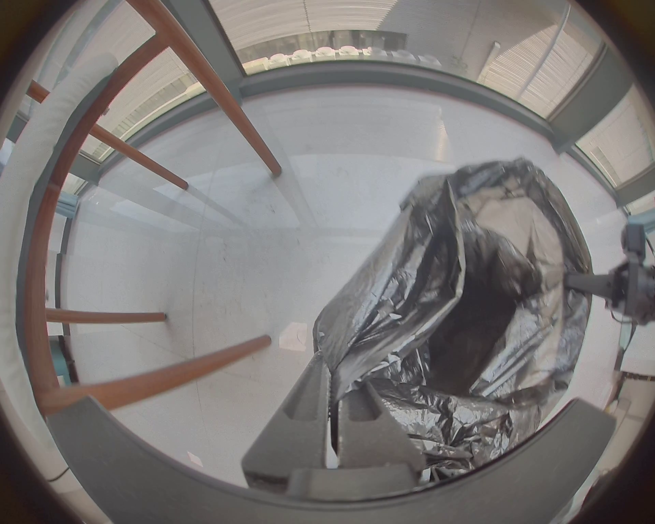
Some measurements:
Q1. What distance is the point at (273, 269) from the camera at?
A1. 0.415 m

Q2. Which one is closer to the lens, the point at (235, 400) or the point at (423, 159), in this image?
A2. the point at (235, 400)

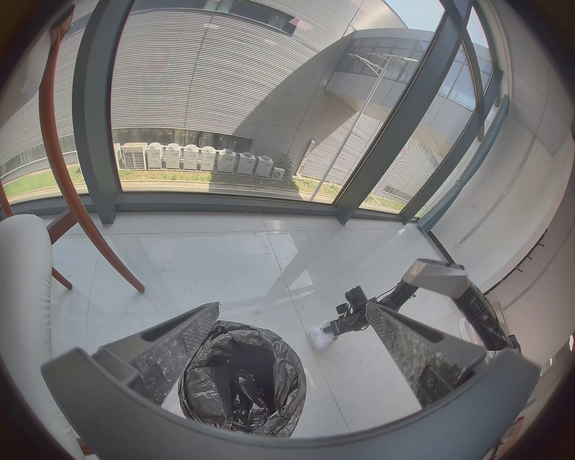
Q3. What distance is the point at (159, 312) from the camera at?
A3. 0.385 m

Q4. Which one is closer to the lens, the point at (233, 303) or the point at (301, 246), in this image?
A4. the point at (233, 303)

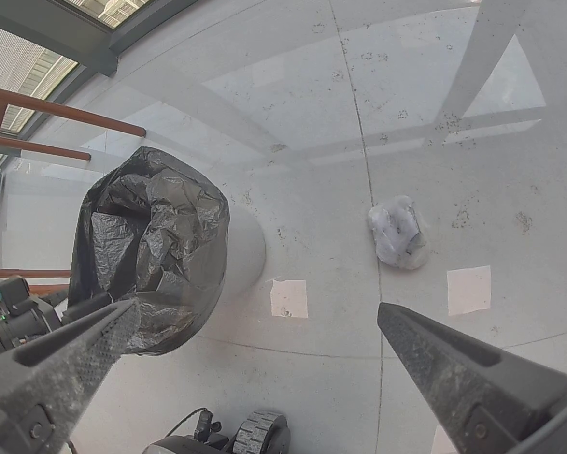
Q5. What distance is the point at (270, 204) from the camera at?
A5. 0.485 m

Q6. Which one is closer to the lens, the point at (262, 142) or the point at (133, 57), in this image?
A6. the point at (262, 142)

